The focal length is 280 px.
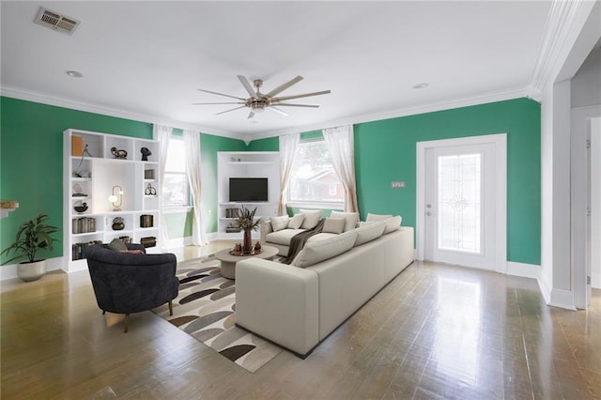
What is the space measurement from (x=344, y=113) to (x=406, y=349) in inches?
174

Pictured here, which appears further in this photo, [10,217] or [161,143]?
[161,143]

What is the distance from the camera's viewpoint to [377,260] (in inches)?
136

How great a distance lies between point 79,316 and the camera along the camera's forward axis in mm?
2965

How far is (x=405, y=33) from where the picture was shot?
2736 millimetres

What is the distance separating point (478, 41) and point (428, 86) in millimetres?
1252

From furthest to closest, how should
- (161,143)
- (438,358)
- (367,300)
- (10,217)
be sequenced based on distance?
(161,143) > (10,217) > (367,300) > (438,358)

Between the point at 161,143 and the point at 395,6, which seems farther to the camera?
the point at 161,143

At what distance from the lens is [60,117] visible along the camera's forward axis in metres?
4.68

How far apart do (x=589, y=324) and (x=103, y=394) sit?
13.9 feet

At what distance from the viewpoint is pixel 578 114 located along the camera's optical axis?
310cm

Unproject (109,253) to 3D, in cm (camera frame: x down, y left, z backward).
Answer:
(49, 178, -259)

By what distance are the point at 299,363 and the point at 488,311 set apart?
225 cm

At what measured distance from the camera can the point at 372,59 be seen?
3.29 meters

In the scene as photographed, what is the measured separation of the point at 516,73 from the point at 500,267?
2.85 metres

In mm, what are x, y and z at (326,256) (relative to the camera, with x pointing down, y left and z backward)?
(538, -245, -2639)

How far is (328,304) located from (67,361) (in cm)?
214

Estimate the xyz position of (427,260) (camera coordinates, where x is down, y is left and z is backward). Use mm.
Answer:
(1114, -2340, -5121)

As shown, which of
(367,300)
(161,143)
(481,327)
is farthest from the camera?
(161,143)

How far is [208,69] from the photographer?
3506 millimetres

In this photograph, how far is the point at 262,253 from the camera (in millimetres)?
4062

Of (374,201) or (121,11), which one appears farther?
(374,201)

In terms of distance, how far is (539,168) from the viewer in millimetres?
4137
